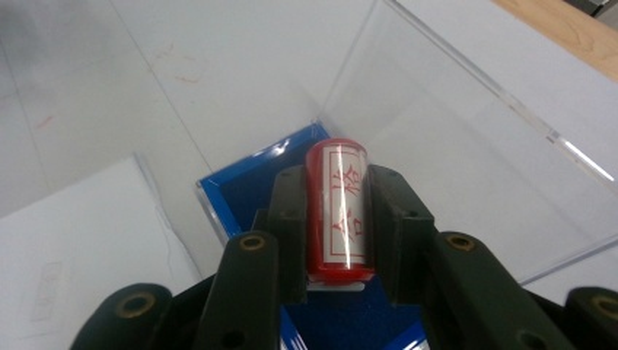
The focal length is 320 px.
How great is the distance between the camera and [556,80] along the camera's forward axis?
0.821 ft

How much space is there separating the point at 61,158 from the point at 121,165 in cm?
4.3

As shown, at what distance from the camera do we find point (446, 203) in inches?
7.74

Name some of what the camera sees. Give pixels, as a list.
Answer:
- red stamp (335, 212)

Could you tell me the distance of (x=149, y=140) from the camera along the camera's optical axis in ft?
0.710

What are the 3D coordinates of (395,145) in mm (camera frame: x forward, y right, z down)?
(217, 60, -20)

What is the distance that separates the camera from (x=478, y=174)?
0.207 metres

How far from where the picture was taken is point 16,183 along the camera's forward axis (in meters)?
0.200

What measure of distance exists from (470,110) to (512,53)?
0.270ft

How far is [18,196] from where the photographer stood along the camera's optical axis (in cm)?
19.5

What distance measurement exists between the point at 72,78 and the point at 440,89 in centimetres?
28.4

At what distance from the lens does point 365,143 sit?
0.712ft

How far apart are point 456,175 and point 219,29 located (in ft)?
0.733

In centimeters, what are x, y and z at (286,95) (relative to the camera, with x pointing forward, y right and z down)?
(23.7, -1.6, -5.9)

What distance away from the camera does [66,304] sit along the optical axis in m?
0.164

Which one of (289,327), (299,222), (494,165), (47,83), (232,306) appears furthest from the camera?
(47,83)

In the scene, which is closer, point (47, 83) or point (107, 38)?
point (47, 83)

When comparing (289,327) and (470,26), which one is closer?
(289,327)
